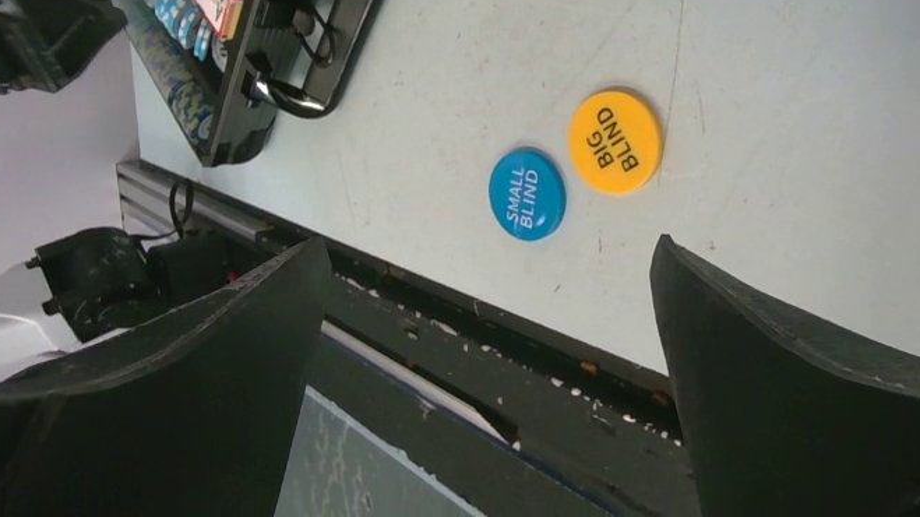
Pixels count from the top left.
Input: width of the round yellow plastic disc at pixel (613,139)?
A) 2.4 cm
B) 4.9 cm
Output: B
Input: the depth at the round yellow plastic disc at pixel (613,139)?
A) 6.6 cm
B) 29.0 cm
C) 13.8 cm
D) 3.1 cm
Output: B
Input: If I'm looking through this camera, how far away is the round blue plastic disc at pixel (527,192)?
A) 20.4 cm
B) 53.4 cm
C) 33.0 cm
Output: C
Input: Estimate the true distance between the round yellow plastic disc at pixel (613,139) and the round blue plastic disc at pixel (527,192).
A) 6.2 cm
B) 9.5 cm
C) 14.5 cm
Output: A
